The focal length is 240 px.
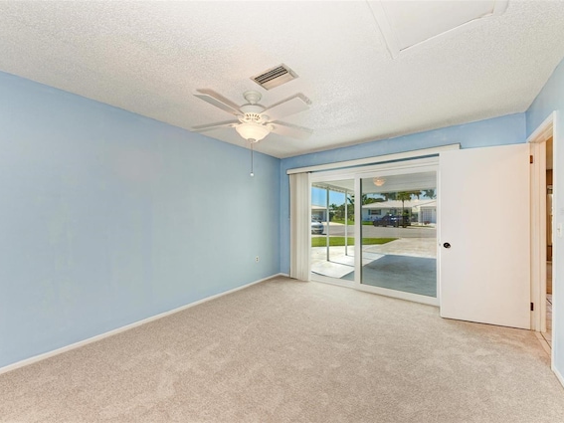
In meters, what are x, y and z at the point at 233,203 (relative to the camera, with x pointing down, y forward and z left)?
(-0.14, 4.16, 0.85)

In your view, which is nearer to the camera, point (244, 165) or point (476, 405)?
point (476, 405)

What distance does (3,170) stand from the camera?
79.0 inches

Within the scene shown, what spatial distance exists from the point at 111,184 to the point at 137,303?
56.4 inches

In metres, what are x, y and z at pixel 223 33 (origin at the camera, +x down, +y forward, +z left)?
(-1.16, 1.56, 0.39)

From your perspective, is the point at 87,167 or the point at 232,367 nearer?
the point at 232,367

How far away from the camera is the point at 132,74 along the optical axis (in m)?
2.04

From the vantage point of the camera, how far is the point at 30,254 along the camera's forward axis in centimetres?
212

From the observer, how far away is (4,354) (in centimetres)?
200

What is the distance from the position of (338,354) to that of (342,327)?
22.4 inches

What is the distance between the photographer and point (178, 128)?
3321 mm

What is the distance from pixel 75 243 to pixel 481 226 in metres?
4.55

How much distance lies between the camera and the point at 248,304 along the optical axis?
3.53m

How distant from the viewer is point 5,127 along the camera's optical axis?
2025mm

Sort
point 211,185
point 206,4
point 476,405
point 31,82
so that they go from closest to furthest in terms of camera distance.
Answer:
point 206,4, point 476,405, point 31,82, point 211,185

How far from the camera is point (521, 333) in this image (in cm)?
271

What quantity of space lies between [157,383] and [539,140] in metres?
4.47

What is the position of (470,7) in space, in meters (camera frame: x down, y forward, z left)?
(-1.16, 1.40, -1.07)

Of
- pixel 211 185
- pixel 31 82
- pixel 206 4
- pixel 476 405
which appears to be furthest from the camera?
pixel 211 185

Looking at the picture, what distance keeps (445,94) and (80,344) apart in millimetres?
4452

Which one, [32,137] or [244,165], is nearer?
[32,137]

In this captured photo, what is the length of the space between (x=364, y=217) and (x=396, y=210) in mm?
523

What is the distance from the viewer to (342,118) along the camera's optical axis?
3.04 metres
